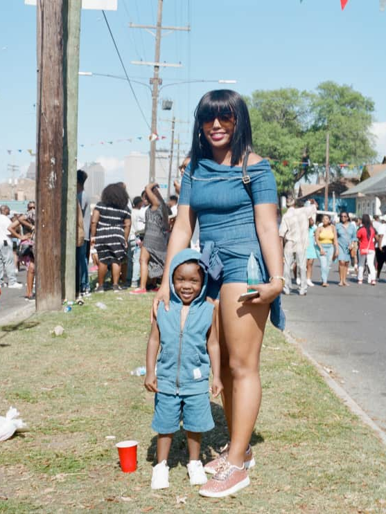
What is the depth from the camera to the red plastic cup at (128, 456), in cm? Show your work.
Edge pixels: (126, 440), (126, 473)
True size across the line of sight ≈ 18.0 cm
Apparent size = 473 − 440 = 33 px
Focal length ≈ 750 px
Distance = focal length × true size ÷ apparent size = 750 × 18.0 ÷ 33 = 409.1 cm
